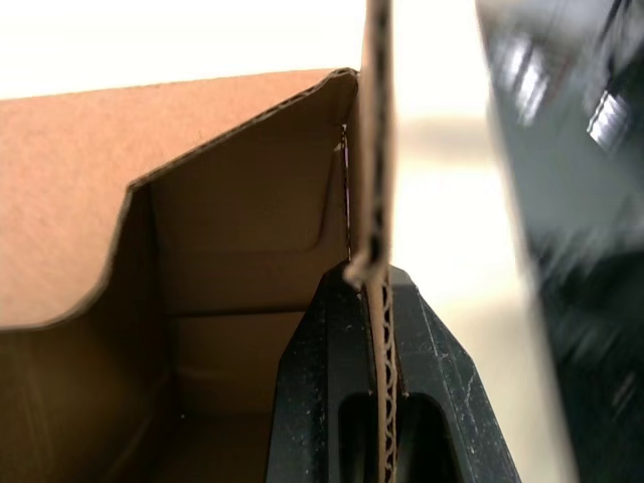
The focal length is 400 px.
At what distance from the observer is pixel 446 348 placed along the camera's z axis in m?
0.066

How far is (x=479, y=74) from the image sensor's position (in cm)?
39.4

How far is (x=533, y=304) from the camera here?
0.862 feet

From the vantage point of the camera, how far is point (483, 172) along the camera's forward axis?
31.5cm

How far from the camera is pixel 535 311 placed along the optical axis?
0.855ft

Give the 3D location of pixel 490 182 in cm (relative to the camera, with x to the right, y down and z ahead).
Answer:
(13.3, -4.4, 31.2)

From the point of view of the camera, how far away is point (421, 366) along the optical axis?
0.204ft

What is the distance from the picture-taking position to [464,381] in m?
0.062

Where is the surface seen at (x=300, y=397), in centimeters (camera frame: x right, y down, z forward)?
(-0.3, 2.3, 5.8)

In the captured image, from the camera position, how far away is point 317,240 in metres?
0.118

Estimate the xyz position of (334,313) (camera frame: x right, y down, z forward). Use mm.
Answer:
(2, 13, 69)

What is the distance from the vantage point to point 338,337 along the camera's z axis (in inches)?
2.58
